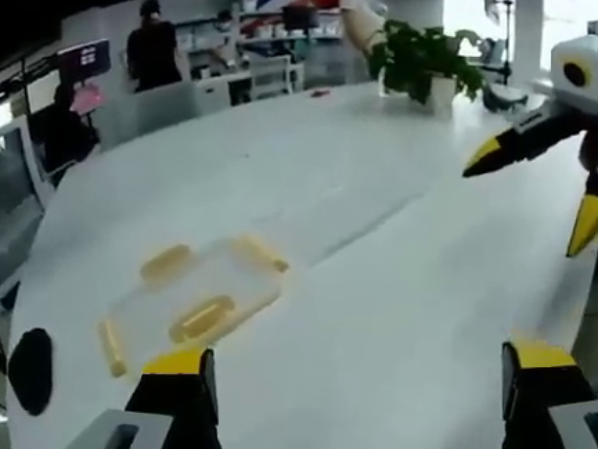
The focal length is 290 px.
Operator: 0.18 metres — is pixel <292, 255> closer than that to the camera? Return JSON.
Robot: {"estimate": false}
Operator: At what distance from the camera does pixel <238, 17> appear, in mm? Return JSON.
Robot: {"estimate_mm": 4040}
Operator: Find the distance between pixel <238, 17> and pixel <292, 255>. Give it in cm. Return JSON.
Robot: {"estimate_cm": 523.8}
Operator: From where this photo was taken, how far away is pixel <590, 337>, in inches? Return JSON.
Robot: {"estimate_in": 5.7}
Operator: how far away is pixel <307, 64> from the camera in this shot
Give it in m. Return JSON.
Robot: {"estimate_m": 2.988}
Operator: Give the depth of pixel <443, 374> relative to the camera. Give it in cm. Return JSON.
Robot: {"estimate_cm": 17.2}
